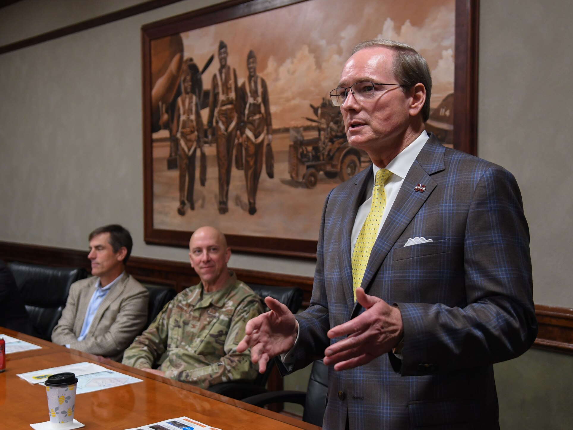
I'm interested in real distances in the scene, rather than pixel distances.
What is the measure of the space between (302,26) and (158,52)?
1.45 meters

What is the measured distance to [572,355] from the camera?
2630 mm

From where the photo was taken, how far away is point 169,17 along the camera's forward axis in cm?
445

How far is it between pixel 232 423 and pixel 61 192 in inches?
177

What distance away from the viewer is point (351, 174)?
338 centimetres

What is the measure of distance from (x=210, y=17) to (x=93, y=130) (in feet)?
5.81

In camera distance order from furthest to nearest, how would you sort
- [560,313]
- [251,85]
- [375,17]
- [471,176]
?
[251,85], [375,17], [560,313], [471,176]

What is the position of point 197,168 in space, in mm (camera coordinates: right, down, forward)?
(-667, -346, 4320)

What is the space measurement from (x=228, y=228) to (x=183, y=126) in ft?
2.91

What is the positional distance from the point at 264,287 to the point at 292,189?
31.8 inches

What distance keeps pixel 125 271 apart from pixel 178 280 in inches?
30.5

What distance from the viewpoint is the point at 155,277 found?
15.3ft

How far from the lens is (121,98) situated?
196 inches

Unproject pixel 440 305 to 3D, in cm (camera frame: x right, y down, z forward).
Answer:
(33, 19, 123)

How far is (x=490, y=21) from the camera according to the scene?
9.39ft

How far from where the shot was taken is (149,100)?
4653mm

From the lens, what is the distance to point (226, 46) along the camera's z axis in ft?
13.4

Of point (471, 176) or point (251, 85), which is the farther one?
point (251, 85)

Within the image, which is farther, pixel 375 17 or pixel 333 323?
pixel 375 17

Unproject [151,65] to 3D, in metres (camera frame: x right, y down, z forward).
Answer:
(-1.08, -1.20, 4.61)

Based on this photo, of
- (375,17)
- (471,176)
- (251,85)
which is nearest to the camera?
(471,176)

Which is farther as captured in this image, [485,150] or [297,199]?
[297,199]

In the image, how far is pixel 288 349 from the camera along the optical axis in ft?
4.92
